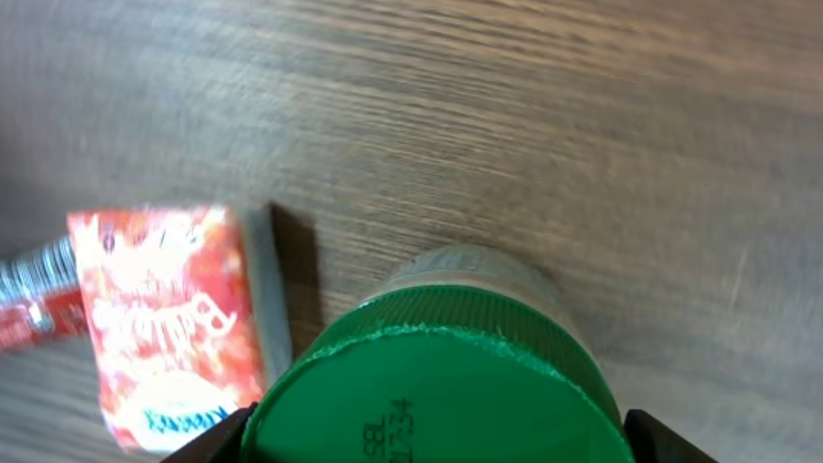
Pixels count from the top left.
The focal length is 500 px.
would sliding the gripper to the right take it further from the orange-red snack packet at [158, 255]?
yes
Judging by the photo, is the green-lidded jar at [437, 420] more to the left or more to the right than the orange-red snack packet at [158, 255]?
right
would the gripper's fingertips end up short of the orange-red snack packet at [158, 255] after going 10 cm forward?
no
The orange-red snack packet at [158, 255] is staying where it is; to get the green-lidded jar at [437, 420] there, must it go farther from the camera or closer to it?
farther
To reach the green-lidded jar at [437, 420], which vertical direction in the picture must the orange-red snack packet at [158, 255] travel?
down
